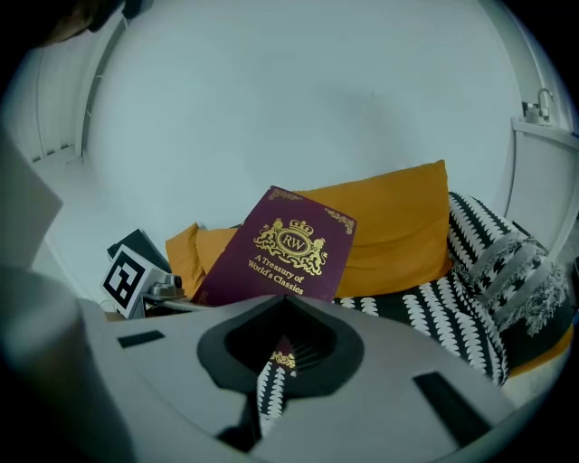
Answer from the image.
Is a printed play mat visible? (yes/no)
No
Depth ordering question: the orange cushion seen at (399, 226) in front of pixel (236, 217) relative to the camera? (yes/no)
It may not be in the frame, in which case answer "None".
Yes
